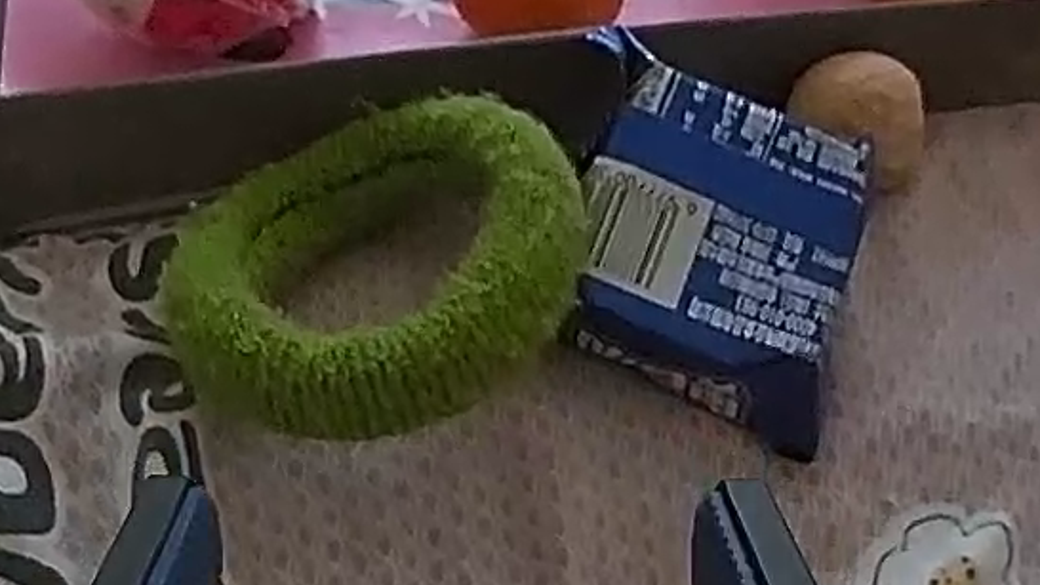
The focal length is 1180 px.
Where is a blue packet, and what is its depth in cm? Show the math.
Location: (724, 206)
Edge pixels: (667, 387), (783, 113)
Size in the image = √((783 − 667)² + (387 − 113)²) = 298 px
True size ≈ 5.6 cm
Depth = focal length × true size ÷ size in the image = 1180 × 5.6 ÷ 298 = 22.2 cm
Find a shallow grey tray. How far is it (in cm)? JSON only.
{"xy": [35, 162], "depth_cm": 22.5}
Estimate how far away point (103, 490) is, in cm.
19.2
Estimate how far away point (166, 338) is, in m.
0.212
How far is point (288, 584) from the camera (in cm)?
18.8
